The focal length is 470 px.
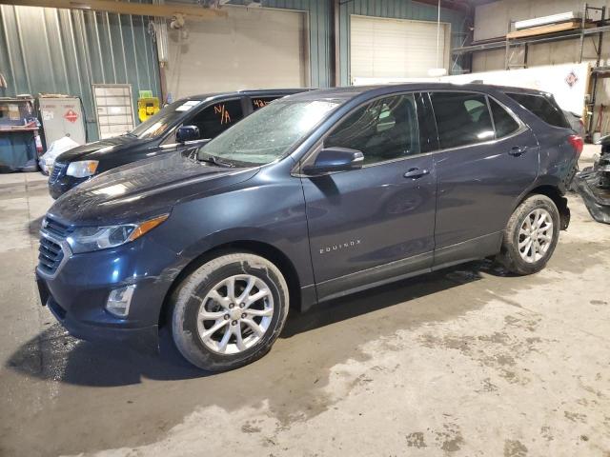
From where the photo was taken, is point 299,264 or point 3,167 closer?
point 299,264

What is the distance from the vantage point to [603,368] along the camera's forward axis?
256 cm

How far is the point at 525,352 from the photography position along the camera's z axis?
2.74 metres

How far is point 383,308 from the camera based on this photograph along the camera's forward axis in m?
3.38

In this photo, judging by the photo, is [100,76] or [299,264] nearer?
[299,264]

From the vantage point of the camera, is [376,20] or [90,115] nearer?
[90,115]

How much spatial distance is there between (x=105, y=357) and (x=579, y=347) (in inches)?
113

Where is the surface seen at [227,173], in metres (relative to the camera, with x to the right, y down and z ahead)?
(-0.44, -0.31, 2.65)

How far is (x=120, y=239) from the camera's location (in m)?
2.34

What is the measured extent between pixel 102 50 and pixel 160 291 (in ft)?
38.9

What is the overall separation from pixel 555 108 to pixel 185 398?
12.3 ft

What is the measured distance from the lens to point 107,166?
534 centimetres

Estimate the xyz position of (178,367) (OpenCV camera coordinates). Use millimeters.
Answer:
(-737, 809, 2723)

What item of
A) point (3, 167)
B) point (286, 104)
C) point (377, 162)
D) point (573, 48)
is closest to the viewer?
point (377, 162)

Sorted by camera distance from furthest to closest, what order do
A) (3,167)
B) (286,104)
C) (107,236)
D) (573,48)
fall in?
1. (573,48)
2. (3,167)
3. (286,104)
4. (107,236)

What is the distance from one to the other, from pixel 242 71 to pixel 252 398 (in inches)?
519

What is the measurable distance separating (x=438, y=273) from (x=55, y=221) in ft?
9.72

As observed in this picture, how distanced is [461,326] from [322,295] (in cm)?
98

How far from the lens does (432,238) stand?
3230mm

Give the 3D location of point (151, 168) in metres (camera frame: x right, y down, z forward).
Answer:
(-1.01, -0.39, 3.06)

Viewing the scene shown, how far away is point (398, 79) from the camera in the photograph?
1673 cm

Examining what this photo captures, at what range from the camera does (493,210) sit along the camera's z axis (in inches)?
138

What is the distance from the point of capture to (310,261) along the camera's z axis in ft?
9.06
